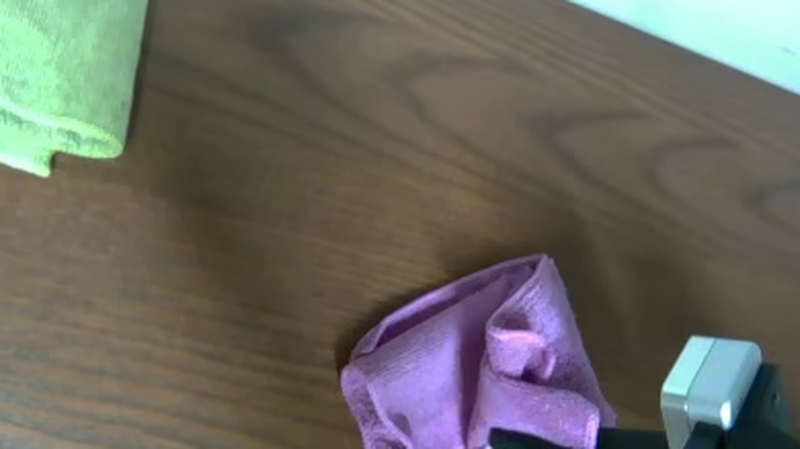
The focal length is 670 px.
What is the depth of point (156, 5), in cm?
36.8
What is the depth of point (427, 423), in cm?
36.2
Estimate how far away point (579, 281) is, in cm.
43.9
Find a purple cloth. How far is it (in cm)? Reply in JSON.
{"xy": [468, 365], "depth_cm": 37.6}
